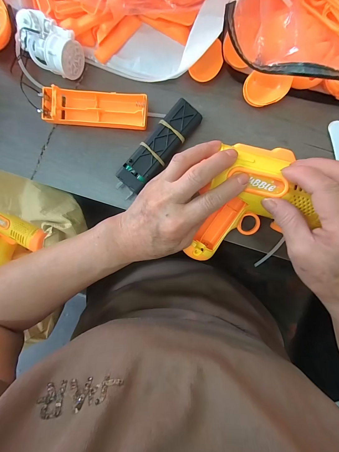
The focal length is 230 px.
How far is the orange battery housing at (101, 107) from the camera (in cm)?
24.5
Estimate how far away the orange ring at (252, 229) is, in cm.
24.1
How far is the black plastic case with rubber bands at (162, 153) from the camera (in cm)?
24.9
